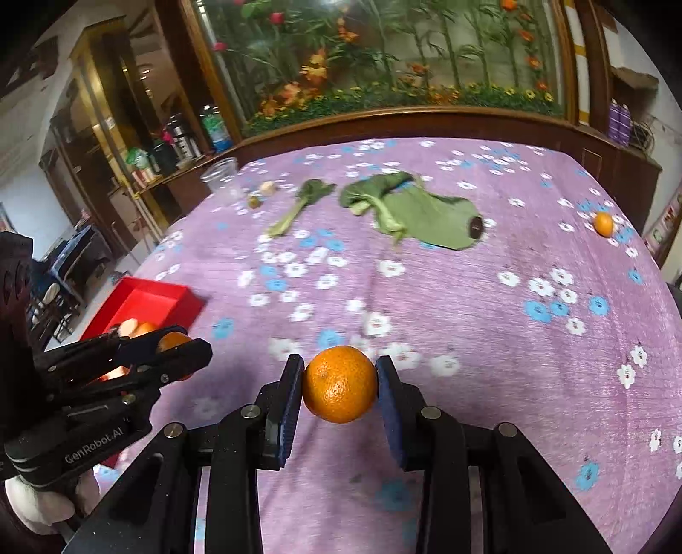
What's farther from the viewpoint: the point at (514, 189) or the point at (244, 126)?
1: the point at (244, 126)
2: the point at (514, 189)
1
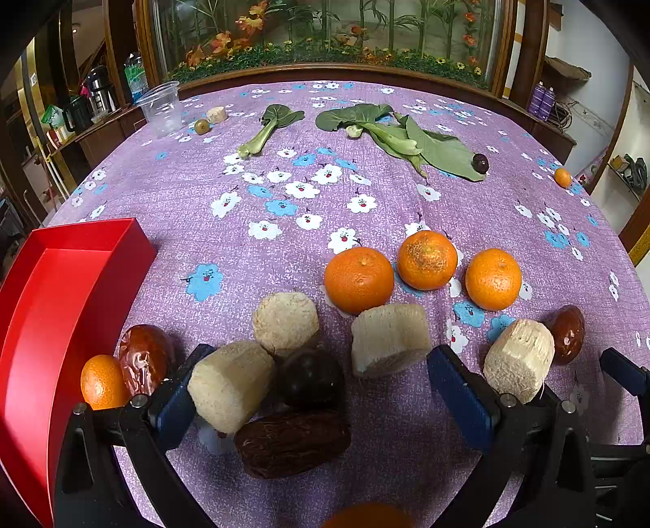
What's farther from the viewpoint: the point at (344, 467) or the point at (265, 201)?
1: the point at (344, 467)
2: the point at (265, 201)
2
